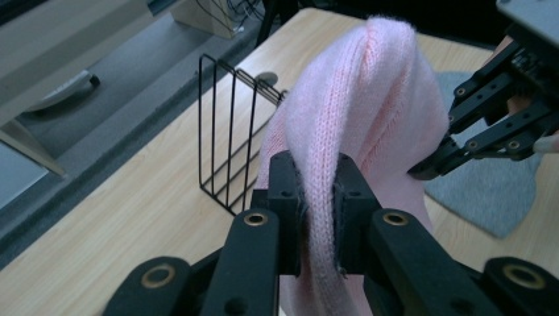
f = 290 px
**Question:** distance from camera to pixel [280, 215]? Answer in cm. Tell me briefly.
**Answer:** Seen from the camera, pixel [280, 215] lies at a depth of 7.9cm.

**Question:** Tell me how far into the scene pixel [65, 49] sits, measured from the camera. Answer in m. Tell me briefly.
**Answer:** From where the picture was taken, pixel [65, 49] is about 1.121m away.

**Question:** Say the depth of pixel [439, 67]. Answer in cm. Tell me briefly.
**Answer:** Pixel [439, 67] has a depth from the camera of 49.7cm.

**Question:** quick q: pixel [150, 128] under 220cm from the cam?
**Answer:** yep

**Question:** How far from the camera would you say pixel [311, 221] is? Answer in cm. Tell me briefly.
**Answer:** The camera sees pixel [311, 221] at a depth of 8.6cm.

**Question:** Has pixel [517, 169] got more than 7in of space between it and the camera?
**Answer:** yep

